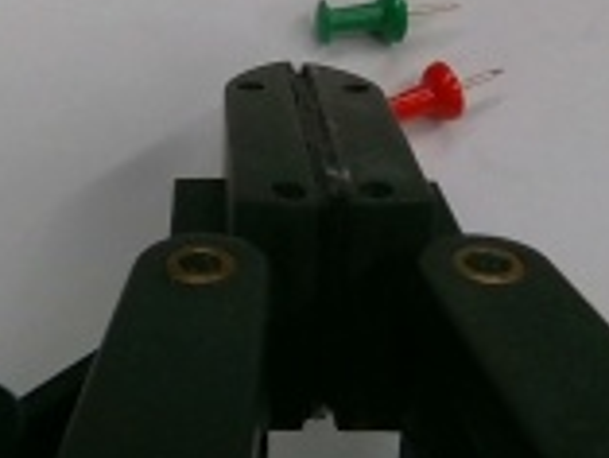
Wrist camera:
Can you tell how far the green push pin at (366, 17) is from the camera? -> Roughly 12.7 cm.
depth of point (444, 87) -> Roughly 12.4 cm.
I'd like to know which is nearer the camera: the red push pin at (428, 95) or point (479, 366). -> Point (479, 366).
